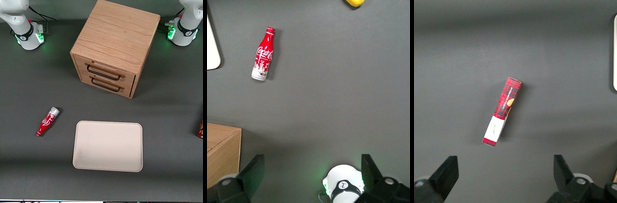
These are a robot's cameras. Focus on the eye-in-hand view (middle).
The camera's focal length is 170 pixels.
**Question:** Ignore everything else; how wide is the red bottle seen at [263, 53] (cm)? Return JSON.
**Answer:** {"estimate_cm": 5.4}

**Question:** how far away is the red bottle seen at [263, 53] from the camera in this shot
(Unit: cm) Return JSON.
**Answer:** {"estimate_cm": 56.9}

**Question:** Checking: how far is the cabinet seen at [209, 152] from my camera right now (cm)? Return JSON.
**Answer:** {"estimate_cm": 52.3}

**Question:** Estimate the true distance between the red bottle seen at [263, 53] and the cabinet seen at [209, 152]. (Unit: cm) Return JSON.
**Answer:** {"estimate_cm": 36.8}

**Question:** longest dimension the red bottle seen at [263, 53]
(Unit: cm) Return JSON.
**Answer:** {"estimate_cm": 19.0}

